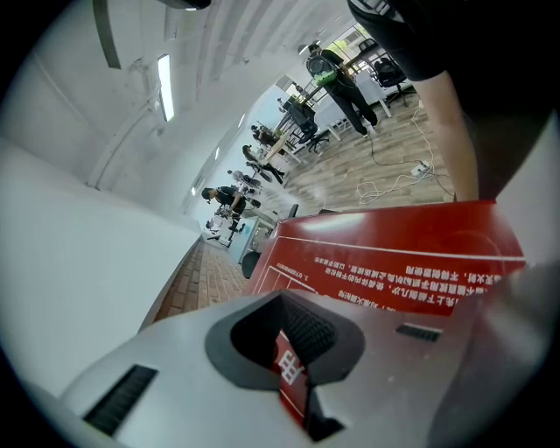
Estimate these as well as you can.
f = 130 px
Now determine: the spot at pixel (x=288, y=146) or the spot at pixel (x=326, y=178), which is farther from the camera?
spot at pixel (x=288, y=146)
Do you think the spot at pixel (x=160, y=165) or the spot at pixel (x=279, y=156) is closer to the camera?
spot at pixel (x=160, y=165)
Is the spot at pixel (x=372, y=223) less than 0.05 metres from the camera?
no
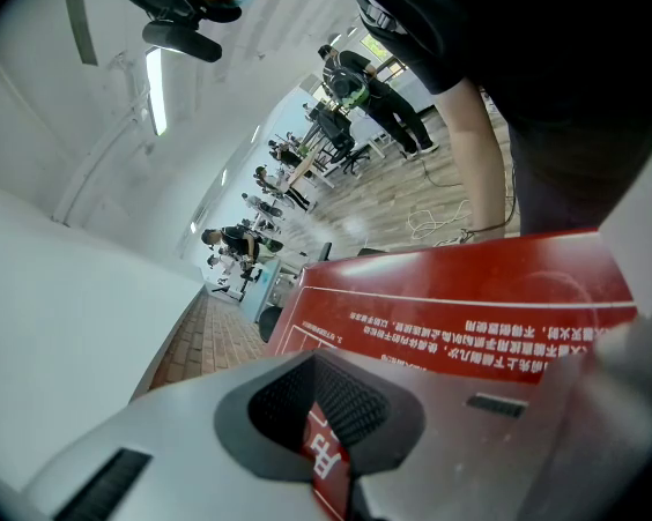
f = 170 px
Now determine: the spot at pixel (x=202, y=123) or the spot at pixel (x=245, y=352), which is farther from the camera?
spot at pixel (x=202, y=123)
Do you think the spot at pixel (x=167, y=192) or the spot at pixel (x=343, y=322) is closer to the camera?
spot at pixel (x=343, y=322)
Is the spot at pixel (x=247, y=325) less than 3 metres from the camera?
yes
